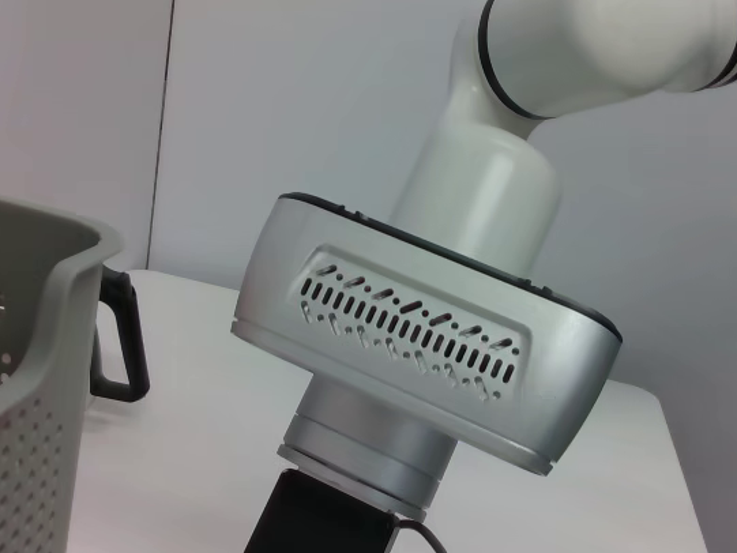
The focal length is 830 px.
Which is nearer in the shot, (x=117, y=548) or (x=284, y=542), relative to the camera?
(x=284, y=542)

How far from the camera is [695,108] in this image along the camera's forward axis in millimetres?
844

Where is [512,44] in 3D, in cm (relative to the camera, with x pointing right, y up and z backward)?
(5.6, 9.0, -32.4)

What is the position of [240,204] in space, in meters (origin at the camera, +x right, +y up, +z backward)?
(-0.144, 0.080, -0.934)

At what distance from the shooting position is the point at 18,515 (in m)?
0.316

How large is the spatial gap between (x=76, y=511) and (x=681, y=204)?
2.165 feet

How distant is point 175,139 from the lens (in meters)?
0.925

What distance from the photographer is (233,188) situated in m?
0.930

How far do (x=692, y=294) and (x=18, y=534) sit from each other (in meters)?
0.746

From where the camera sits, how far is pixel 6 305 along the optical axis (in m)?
0.390

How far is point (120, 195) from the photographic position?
2.880 feet

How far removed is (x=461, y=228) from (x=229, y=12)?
654mm

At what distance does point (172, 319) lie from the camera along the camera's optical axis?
80.3 centimetres

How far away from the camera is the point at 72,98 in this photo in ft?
2.493

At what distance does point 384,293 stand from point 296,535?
9.7cm

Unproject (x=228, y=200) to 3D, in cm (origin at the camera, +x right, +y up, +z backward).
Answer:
(-15.7, 8.5, -93.5)

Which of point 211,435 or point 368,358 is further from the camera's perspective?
point 211,435

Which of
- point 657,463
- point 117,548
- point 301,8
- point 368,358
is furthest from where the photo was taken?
point 301,8

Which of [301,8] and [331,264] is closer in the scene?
[331,264]

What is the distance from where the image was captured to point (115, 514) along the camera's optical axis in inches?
19.09

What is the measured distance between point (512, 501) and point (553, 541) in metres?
0.047

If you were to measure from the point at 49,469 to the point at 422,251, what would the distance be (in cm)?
17.7

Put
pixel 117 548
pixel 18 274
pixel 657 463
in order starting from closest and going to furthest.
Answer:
pixel 18 274, pixel 117 548, pixel 657 463
